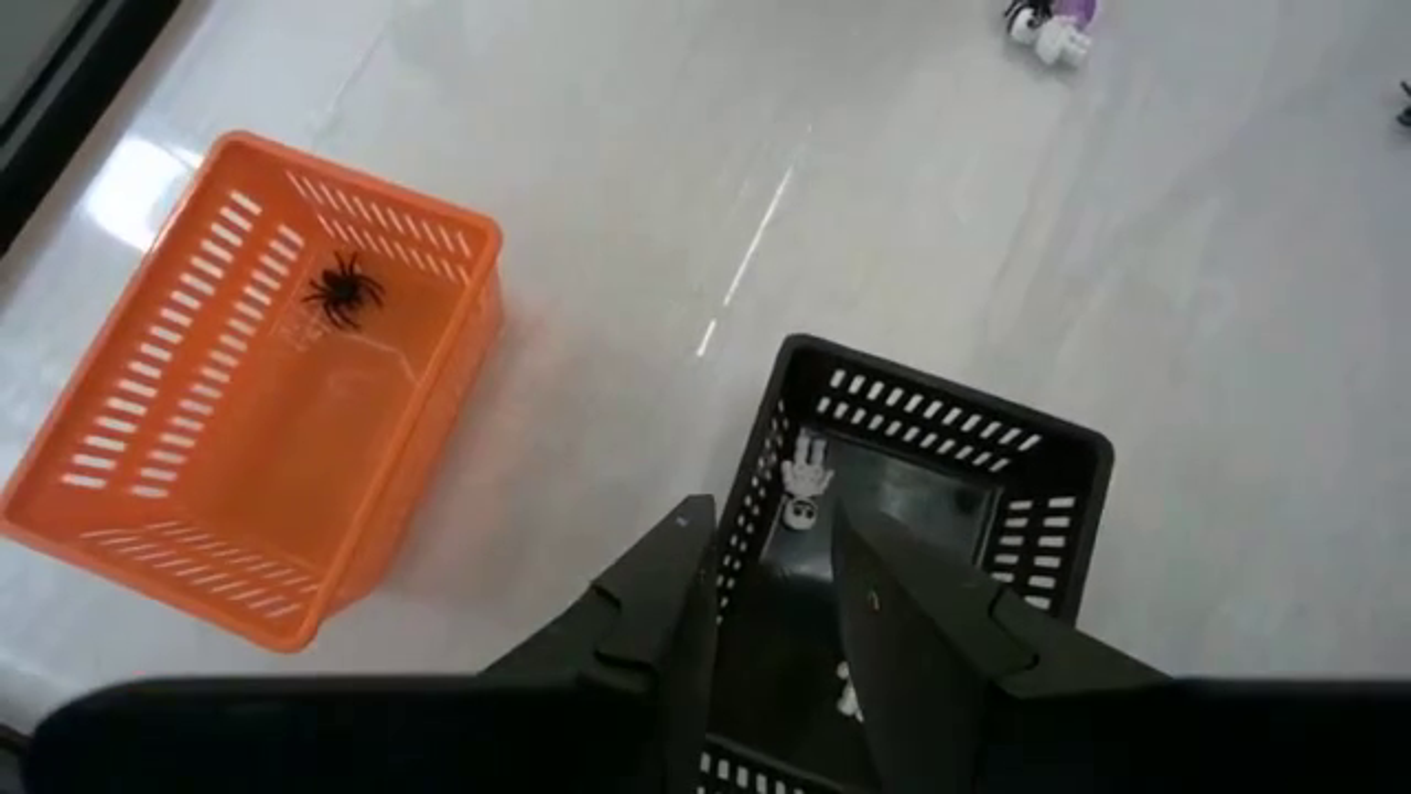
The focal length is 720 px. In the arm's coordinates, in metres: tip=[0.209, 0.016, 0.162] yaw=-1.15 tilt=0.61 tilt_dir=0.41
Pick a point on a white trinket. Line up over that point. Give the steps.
White trinket: at (803, 479)
Spot straight below the gripper: (738, 568)
Gap right in the picture ~ 0.024 m
Gap up in the picture ~ 0.032 m
Picture right, in the arm's axes = (cos(yaw), sin(yaw)) = (cos(-1.15), sin(-1.15)) = (0.408, -0.913)
Picture up, in the arm's axes = (-sin(yaw), cos(yaw)) = (0.913, 0.408)
Move = gap right * picture right + gap up * picture up = 0.024 * (0.408, -0.913) + 0.032 * (0.913, 0.408) = (0.039, -0.009) m
New position = tip + move = (0.209, 0.016) + (0.039, -0.009) = (0.248, 0.007) m
Length of the move = sqrt(0.039**2 + (-0.009)**2) = 0.040 m
Lined up before the move (within 0.02 m)? 0.040 >= 0.02, so no
